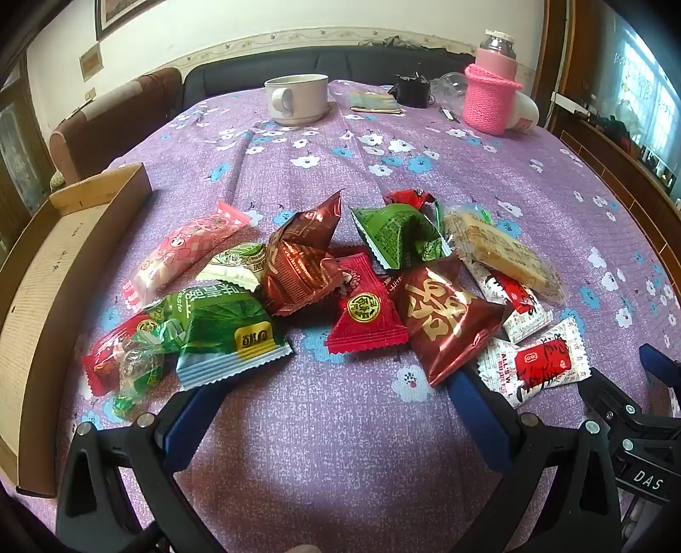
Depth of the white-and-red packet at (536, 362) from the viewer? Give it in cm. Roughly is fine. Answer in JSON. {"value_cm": 9}
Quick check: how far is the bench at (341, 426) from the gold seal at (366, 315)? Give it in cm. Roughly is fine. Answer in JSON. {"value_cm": 5}
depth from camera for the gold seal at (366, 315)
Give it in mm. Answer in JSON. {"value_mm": 106}
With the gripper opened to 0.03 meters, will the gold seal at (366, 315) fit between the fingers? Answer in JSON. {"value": true}
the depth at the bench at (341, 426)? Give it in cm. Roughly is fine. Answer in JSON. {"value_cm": 10}
